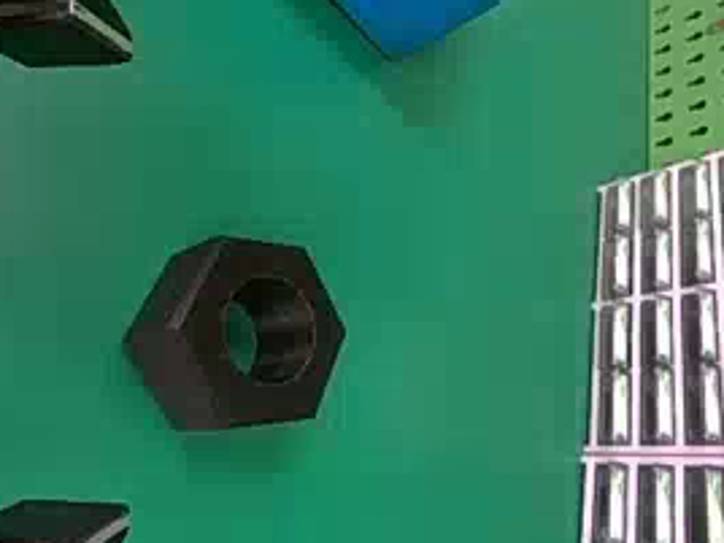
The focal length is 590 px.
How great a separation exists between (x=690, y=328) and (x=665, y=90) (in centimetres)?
51.7

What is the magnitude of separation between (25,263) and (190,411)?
3.69 inches

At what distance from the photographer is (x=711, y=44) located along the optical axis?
86.6 centimetres

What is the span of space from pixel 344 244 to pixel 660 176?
43.8 cm

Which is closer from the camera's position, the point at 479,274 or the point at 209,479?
the point at 209,479

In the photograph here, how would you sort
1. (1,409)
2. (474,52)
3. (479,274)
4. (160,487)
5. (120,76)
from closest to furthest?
(1,409)
(160,487)
(120,76)
(479,274)
(474,52)

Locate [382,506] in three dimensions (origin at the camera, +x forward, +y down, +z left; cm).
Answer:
(37.3, 15.2, -1.4)

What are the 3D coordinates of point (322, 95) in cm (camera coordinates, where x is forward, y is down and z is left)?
(39.8, -11.8, 2.5)

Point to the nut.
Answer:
[239, 333]

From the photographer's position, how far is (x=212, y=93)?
0.339 meters

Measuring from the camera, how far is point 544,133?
0.620 meters

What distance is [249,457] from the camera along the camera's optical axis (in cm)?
31.6

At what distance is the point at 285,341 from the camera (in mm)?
310

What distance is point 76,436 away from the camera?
26.2 cm

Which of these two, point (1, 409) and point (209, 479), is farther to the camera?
point (209, 479)

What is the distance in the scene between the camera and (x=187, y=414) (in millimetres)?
272

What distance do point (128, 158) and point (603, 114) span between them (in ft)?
2.126

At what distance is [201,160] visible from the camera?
0.327 m
